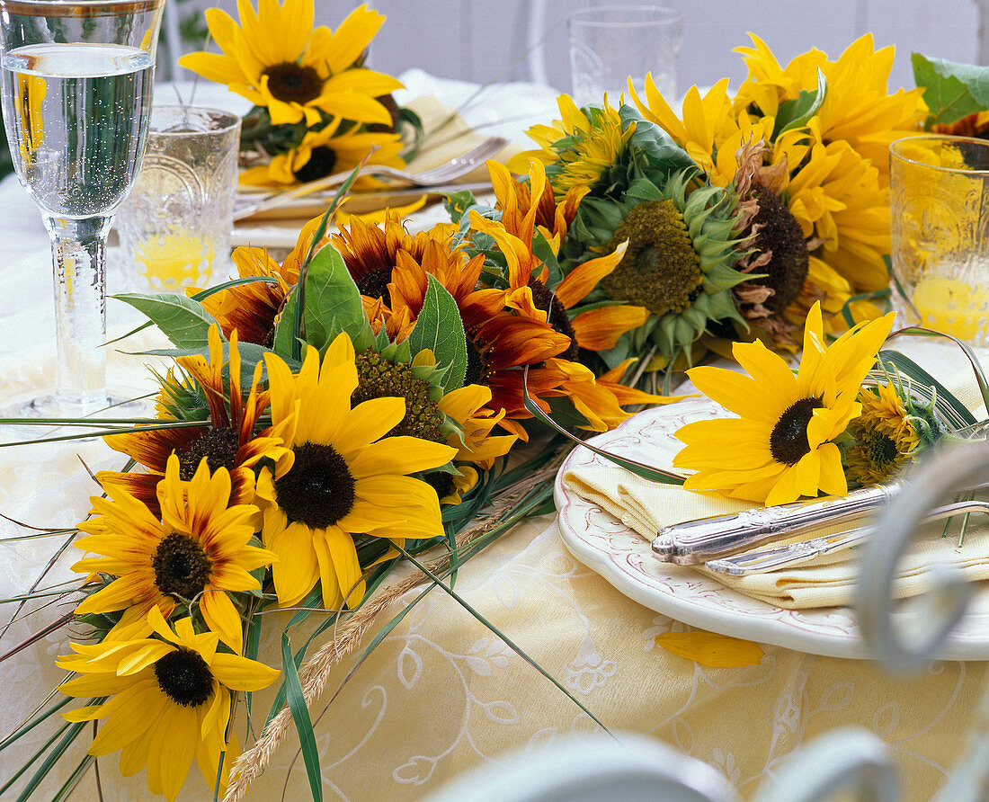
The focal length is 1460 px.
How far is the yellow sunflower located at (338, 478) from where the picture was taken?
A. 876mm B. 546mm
B
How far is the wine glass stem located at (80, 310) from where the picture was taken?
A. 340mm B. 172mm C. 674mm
C
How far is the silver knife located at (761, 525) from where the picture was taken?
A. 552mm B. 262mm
A
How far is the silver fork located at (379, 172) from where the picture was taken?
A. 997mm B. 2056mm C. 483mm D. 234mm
A
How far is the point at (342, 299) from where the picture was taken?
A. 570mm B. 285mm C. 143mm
A
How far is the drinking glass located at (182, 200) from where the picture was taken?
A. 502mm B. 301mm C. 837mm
C
